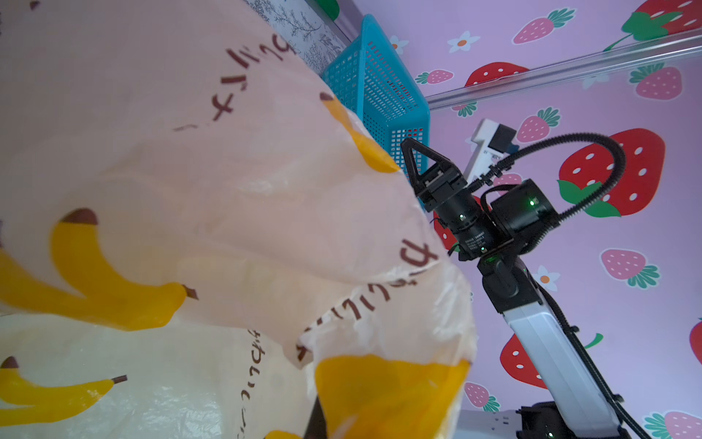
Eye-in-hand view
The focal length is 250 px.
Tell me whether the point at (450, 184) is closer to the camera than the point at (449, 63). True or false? True.
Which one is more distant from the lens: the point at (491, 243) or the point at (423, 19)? The point at (423, 19).
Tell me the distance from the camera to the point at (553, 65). ~60 centimetres.
